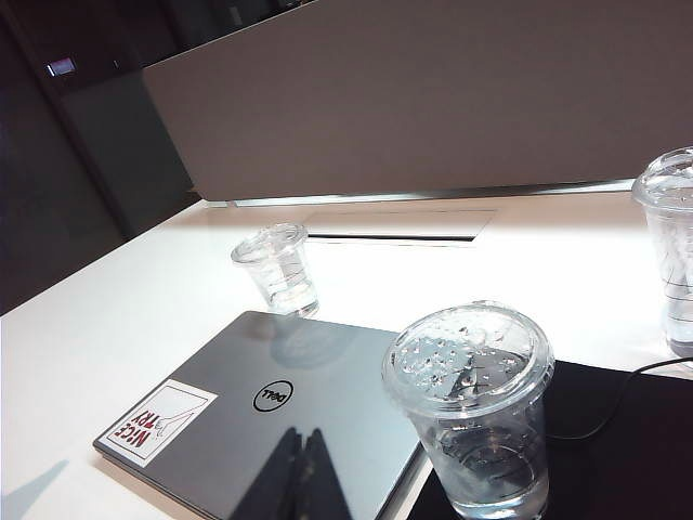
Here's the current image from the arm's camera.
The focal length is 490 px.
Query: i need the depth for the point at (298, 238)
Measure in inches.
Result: 22.7 inches
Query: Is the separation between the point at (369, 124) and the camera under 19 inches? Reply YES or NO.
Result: NO
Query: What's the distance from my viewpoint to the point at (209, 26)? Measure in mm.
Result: 3524 millimetres
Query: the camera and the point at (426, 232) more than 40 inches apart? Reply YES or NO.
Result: NO
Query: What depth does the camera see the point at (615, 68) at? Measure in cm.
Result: 56.7 centimetres
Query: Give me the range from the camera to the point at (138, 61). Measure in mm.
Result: 3313 millimetres
